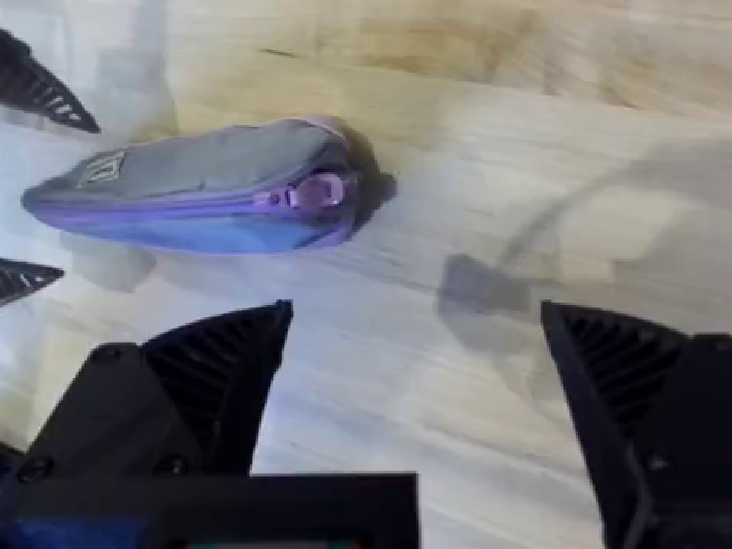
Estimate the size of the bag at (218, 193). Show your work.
Actual span ~ 21.9 cm
Edges: (36, 217), (383, 172)
Span in pixels = sqrt((383 - 36)**2 + (217 - 172)**2) = 350 px
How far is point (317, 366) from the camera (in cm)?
40.1
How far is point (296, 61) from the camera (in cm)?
38.0
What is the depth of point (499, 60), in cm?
33.9
